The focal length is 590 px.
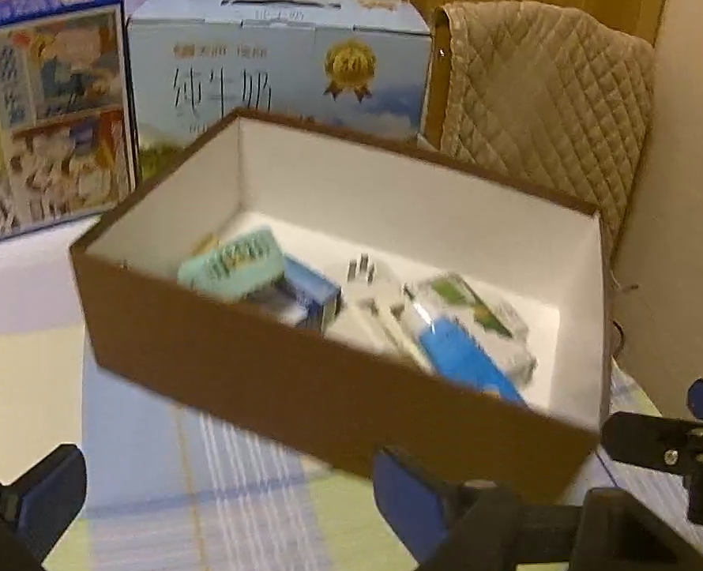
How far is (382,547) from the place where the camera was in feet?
1.116

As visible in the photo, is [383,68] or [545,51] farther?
[545,51]

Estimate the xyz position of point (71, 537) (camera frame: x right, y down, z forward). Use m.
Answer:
(-0.167, 0.156, 0.308)

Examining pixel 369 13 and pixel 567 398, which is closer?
pixel 567 398

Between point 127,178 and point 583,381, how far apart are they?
45.1 centimetres

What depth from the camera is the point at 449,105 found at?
2.301ft

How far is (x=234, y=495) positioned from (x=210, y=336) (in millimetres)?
106

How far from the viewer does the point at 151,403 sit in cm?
39.7

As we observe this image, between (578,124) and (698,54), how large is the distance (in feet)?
0.897

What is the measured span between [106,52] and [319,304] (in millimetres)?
289

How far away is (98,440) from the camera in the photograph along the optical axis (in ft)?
1.201

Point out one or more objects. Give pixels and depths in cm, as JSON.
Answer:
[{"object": "green-white medicine box", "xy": [480, 305], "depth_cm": 47.6}, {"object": "blue tube", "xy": [456, 352], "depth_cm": 41.1}, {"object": "small blue carton", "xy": [314, 297], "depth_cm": 44.4}, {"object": "mint hand fan", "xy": [231, 265], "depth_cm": 39.0}, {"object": "brown box", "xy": [326, 400], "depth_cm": 33.7}]

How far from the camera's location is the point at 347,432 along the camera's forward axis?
13.76 inches

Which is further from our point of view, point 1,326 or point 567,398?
point 1,326

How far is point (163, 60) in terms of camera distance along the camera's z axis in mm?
481

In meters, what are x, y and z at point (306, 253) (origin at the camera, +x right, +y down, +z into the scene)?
(-0.041, -0.030, 0.547)

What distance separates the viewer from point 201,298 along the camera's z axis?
12.59 inches

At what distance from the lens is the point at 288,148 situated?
525 mm
